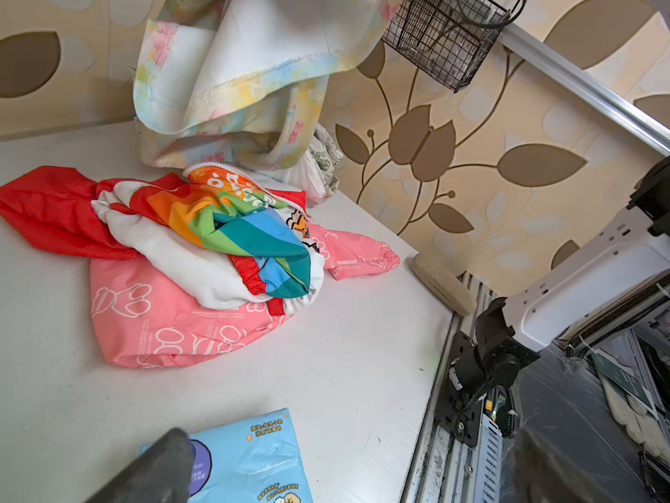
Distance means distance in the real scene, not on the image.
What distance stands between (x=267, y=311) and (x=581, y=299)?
15.43 inches

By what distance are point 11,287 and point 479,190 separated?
2.490 ft

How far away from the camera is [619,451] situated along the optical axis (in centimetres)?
57.1

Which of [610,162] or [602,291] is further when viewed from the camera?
[610,162]

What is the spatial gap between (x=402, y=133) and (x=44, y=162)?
0.628 metres

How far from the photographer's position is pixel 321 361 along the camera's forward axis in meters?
0.456

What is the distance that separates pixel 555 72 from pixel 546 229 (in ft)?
0.924

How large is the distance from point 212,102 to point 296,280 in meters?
0.208

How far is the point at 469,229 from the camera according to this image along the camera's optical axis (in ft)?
2.424

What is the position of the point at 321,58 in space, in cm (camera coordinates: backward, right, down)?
(-38.8, -1.4, -21.1)

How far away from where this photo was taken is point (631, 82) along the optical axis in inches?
20.08

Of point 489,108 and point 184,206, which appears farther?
point 489,108

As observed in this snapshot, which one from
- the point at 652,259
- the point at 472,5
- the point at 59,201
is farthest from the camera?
the point at 472,5

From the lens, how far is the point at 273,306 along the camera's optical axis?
423mm

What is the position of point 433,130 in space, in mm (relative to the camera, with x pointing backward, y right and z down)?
(-693, 213, -242)

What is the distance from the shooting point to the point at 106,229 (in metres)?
0.405

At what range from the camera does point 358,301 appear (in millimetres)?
564

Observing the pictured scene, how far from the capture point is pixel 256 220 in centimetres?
41.8

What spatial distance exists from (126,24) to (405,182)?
1.931 feet

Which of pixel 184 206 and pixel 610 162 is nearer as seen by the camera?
pixel 184 206

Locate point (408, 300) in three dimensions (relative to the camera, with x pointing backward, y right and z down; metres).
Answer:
(-0.617, 0.144, 0.090)

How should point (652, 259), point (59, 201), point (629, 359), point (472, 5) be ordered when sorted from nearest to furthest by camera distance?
point (652, 259) → point (59, 201) → point (472, 5) → point (629, 359)

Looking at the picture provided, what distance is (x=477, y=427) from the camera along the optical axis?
18.60 inches
